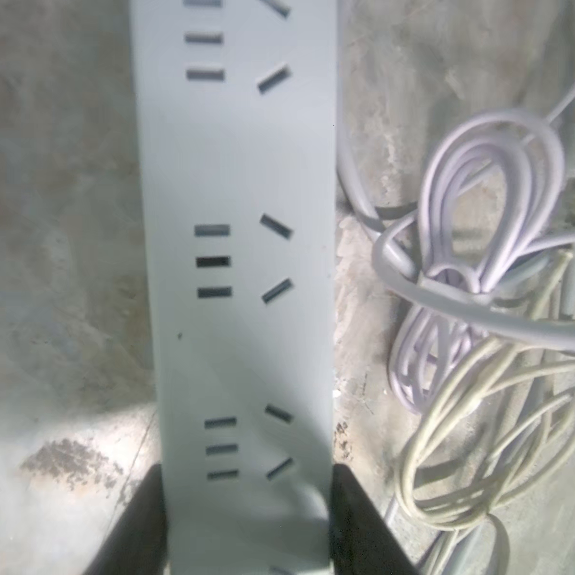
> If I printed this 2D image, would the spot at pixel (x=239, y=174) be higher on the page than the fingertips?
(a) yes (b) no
(a)
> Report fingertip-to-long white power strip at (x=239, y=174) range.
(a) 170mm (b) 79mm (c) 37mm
(b)
